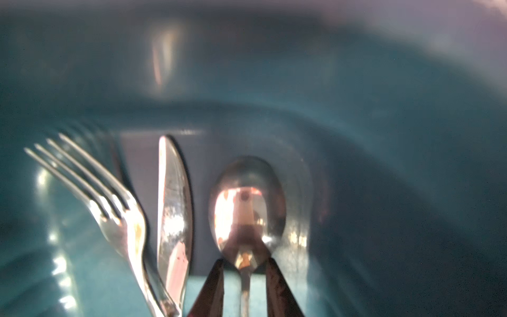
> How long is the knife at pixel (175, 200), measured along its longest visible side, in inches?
3.0 in
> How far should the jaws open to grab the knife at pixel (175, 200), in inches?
0.6 in
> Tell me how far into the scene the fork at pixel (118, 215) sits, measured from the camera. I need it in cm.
8.3 cm
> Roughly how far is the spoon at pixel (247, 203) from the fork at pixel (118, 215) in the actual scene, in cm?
6.1 cm
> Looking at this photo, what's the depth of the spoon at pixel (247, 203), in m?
0.084 m
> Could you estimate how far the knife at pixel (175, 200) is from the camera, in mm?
82 mm
